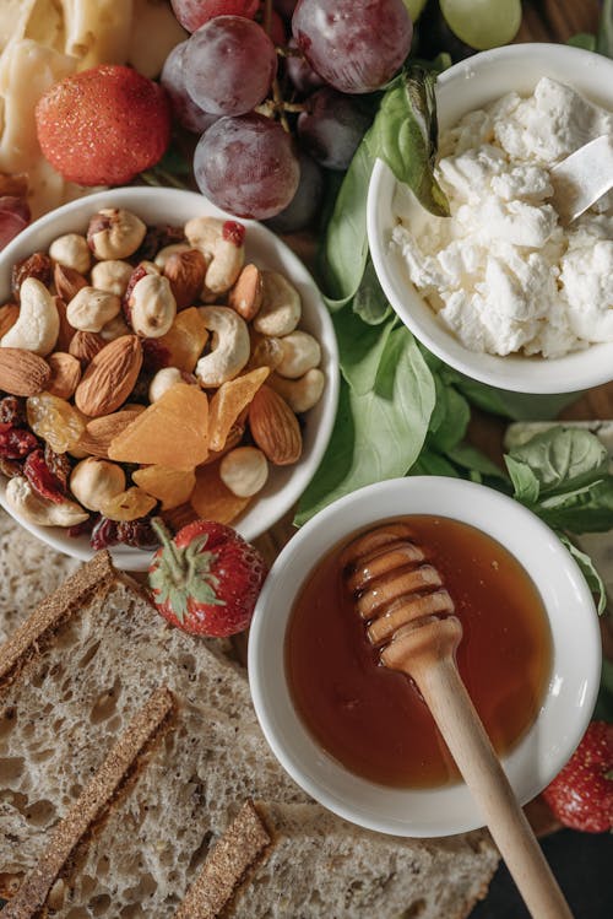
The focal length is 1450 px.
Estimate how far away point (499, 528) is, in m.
0.386
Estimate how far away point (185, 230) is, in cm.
40.1
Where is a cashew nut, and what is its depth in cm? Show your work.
Pixel: (216, 254)
Opposite edges: (206, 217), (224, 292)
Size in pixels = √((224 − 206)² + (292 − 217)²) = 77 px
Real size ≈ 2.1 cm
Distance = focal length × real size / size in pixels = 1450 × 2.1 / 77 = 39.5 cm
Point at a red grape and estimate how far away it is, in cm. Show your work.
Pixel: (247, 166)
Opposite edges: (207, 130), (288, 203)
Size in pixels = √((288 − 207)² + (203 − 130)²) = 109 px
Real size ≈ 2.8 cm
Distance = focal length × real size / size in pixels = 1450 × 2.8 / 109 = 37.2 cm
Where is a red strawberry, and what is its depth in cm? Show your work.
Pixel: (103, 125)
Opposite edges: (38, 138), (169, 113)
Size in pixels = √((169 − 38)² + (138 − 113)²) = 133 px
Real size ≈ 3.6 cm
Distance = focal length × real size / size in pixels = 1450 × 3.6 / 133 = 39.2 cm
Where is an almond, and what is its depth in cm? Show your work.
Pixel: (275, 427)
Opposite edges: (260, 387), (289, 464)
Size in pixels = √((289 − 260)² + (464 − 387)²) = 82 px
Real size ≈ 2.2 cm
Distance = focal length × real size / size in pixels = 1450 × 2.2 / 82 = 38.9 cm
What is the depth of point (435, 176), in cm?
37.2
